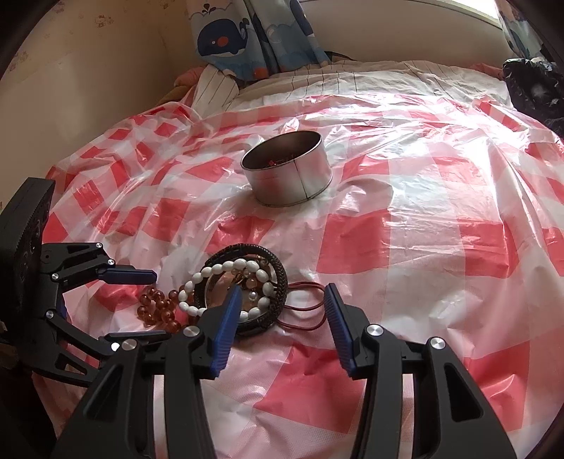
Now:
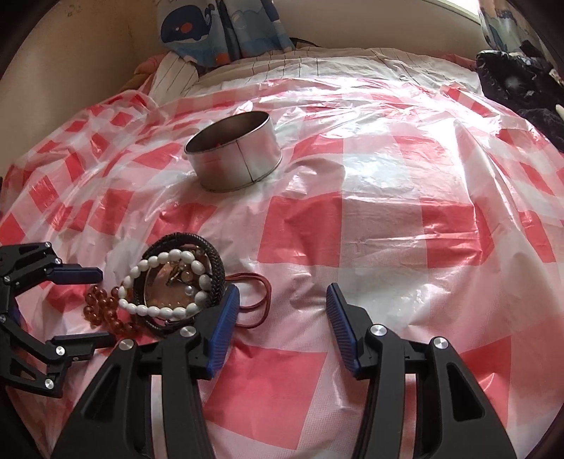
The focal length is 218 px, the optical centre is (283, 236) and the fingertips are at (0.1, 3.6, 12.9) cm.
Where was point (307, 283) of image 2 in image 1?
[360, 290]
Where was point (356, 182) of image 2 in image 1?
[402, 200]
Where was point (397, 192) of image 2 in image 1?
[438, 210]
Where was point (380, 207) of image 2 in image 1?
[423, 224]
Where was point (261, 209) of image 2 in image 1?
[318, 225]
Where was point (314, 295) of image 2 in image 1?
[365, 301]
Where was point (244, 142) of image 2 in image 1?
[300, 162]
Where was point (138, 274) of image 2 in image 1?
[200, 279]
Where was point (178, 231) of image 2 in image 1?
[240, 242]
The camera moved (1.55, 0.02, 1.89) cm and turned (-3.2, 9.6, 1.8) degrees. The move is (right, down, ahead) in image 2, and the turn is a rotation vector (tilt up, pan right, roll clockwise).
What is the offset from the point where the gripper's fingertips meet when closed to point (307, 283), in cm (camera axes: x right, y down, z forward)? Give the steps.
Same point in image 1: (360, 290)
Lens distortion: too large to triangulate
Depth by eye ≈ 12.4 cm
Right of the camera = (x - centre x) × depth / focal length = (307 - 283) × 12.4 / 218 = 1.4 cm
Down from the camera = (y - centre y) × depth / focal length = (283 - 236) × 12.4 / 218 = 2.7 cm
Offset = (right, down, depth) - fingertips = (1.4, 2.7, 12.4) - (0.1, 3.6, 12.9) = (1.3, -0.9, -0.5) cm
Between the fingers? maybe
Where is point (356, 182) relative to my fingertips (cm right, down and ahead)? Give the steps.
Same point in image 1: (402, 200)
Lens distortion: too large to triangulate
Depth by eye ≈ 15.4 cm
Right of the camera ≈ 5.5 cm
Down from the camera ≈ -4.1 cm
Offset = (right, down, depth) - fingertips = (5.5, -4.1, 15.4) - (0.1, 3.6, 12.9) = (5.4, -7.7, 2.5) cm
Between the fingers? no
